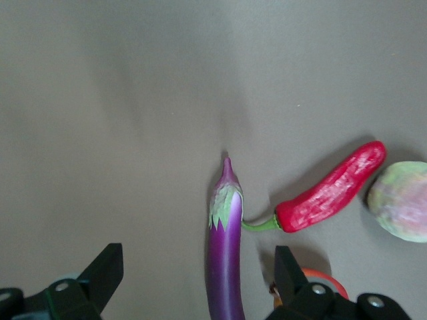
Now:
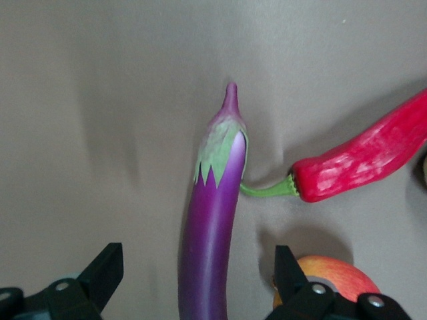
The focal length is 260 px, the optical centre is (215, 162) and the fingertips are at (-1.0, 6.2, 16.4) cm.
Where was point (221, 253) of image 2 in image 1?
[234, 274]
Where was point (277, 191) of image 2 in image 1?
[267, 227]
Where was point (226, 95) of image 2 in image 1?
[224, 167]
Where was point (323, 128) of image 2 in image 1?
[295, 178]
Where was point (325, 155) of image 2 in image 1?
[296, 199]
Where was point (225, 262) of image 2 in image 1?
[237, 278]
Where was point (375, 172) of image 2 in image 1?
[330, 210]
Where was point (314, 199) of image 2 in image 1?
[291, 231]
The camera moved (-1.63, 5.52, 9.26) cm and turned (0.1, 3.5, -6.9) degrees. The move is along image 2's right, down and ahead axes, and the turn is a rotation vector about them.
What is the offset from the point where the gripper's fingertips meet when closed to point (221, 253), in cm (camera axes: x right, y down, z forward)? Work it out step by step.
Match in image 1: (234, 274)
Lens distortion: small
Corrected for the turn = (234, 274) rotated by (-0.1, -3.5, 6.9) degrees = (205, 275)
Disparity in y = 275 - 253 = 22 px
Pixels from centre = 275 - 162 = 113 px
Depth = (focal length * move down - pixels from centre * move ahead) / disparity = (260 * 5.52 - 113 * 9.26) / 22 = (1435.2 - 1046.38) / 22 = 388.82 / 22 = 17.7 cm
Right of the camera = (x - centre x) * depth / focal length = (221 - 215) * 17.7 / 260 = 0.4 cm
Down from the camera = (y - centre y) * depth / focal length = (253 - 162) * 17.7 / 260 = 6.2 cm
Offset = (right, down, depth) - fingertips = (0.4, 6.2, 17.7) - (-1.0, 6.2, 16.4) = (1.4, 0.0, 1.3) cm
Would closing now pinch that exact spot? maybe
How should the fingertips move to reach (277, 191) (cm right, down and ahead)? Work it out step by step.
Match in image 1: (267, 227)
Lens distortion: small
Corrected for the turn = (267, 227) rotated by (-0.1, -3.5, 6.9) degrees = (243, 232)
Disparity in y = 232 - 191 = 41 px
Pixels from centre = 232 - 162 = 70 px
Depth = (focal length * move down - pixels from centre * move ahead) / disparity = (260 * 5.52 - 70 * 9.26) / 41 = (1435.2 - 648.2) / 41 = 787 / 41 = 19.2 cm
Right of the camera = (x - centre x) * depth / focal length = (277 - 215) * 19.2 / 260 = 4.6 cm
Down from the camera = (y - centre y) * depth / focal length = (191 - 162) * 19.2 / 260 = 2.1 cm
Offset = (right, down, depth) - fingertips = (4.6, 2.1, 19.2) - (-1.0, 6.2, 16.4) = (5.6, -4.1, 2.8) cm
Would closing now pinch that exact spot? no
